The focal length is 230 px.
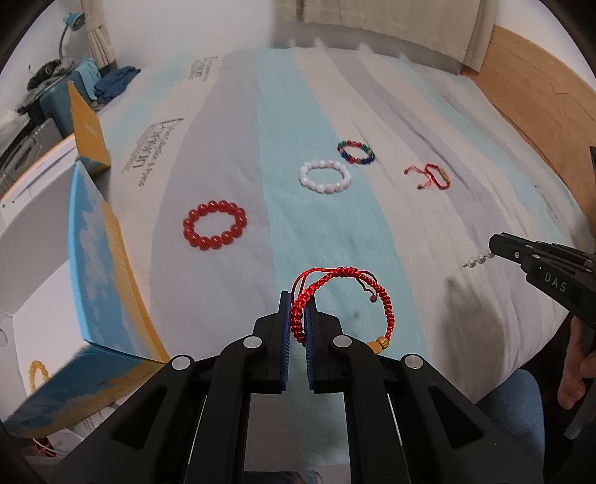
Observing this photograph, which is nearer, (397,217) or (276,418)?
(276,418)

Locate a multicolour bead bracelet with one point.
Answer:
(356, 152)

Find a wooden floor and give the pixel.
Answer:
(540, 97)

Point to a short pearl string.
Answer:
(477, 259)

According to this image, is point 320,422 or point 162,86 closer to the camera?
point 320,422

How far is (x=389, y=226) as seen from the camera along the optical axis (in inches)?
10.65

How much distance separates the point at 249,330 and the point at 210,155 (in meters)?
0.281

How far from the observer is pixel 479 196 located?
1.059ft

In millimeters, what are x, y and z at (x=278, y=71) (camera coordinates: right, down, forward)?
(-60, -587, 614)

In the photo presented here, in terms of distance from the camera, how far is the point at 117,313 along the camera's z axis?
131 mm

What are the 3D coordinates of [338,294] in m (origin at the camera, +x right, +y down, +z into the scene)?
(0.042, 0.050, 0.223)

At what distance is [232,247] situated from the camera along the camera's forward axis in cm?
24.4

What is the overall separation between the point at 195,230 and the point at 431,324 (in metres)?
0.290

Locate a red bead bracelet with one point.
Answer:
(215, 224)

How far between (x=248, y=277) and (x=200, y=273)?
0.170 feet

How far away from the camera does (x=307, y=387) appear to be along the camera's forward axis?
0.572 feet

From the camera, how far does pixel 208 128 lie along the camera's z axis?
0.395m

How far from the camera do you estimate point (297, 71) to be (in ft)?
2.033

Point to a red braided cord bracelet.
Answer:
[376, 294]

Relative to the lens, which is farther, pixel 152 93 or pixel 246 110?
pixel 152 93

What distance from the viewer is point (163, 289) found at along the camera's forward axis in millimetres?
213

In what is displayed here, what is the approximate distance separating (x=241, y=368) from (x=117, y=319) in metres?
0.133

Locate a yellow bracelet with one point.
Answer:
(37, 372)
